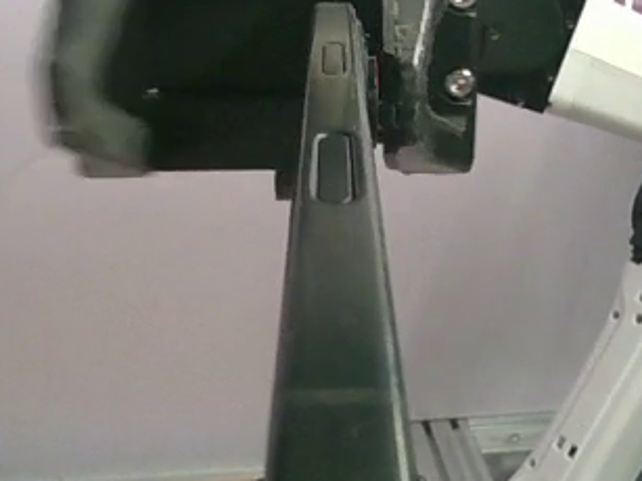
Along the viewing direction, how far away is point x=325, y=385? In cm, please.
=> Approximately 6.7 cm
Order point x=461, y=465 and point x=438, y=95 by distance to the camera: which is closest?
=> Point x=438, y=95
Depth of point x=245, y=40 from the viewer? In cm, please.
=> Approximately 21.3 cm
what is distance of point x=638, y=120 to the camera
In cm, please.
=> Approximately 36.6 cm
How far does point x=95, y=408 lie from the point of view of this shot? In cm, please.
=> Approximately 80.1 cm
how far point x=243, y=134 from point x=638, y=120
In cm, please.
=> Approximately 22.1 cm
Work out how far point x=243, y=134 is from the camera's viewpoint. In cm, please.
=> Approximately 22.0 cm
